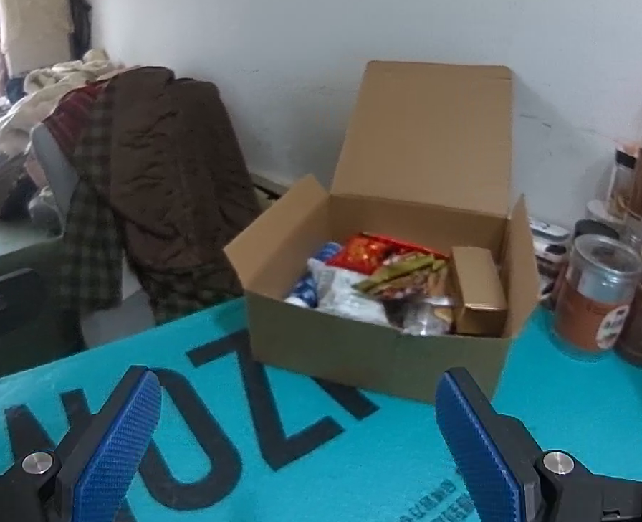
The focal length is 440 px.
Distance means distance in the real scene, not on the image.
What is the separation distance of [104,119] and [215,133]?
0.261m

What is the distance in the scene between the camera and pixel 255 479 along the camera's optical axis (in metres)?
0.308

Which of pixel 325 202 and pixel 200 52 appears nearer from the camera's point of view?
pixel 325 202

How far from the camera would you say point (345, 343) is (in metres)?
0.363

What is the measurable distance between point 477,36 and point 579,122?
204 millimetres

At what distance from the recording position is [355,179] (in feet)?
1.859

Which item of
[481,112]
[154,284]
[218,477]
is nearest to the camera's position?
[218,477]

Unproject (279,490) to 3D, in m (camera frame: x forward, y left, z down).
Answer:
(0.301, 0.029, 0.173)

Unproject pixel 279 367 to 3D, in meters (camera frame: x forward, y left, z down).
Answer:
(0.419, 0.040, 0.103)

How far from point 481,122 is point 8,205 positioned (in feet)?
5.911

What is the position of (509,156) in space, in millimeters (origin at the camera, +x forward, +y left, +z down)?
(523, -244, -133)

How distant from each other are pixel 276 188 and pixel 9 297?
3.490 ft

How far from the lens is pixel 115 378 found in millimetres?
393

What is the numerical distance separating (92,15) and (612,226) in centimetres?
289.1

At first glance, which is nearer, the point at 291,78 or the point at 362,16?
the point at 362,16

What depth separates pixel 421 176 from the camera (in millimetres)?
546

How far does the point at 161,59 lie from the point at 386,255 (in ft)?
4.827

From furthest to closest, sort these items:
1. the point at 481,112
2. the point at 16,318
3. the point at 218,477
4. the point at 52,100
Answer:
the point at 52,100 > the point at 481,112 > the point at 218,477 > the point at 16,318

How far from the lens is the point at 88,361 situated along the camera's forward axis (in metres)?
0.404

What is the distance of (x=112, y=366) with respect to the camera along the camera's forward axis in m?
0.406

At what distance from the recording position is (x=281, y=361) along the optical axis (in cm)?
41.1

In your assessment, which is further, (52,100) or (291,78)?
(52,100)

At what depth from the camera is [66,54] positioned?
7.646 ft
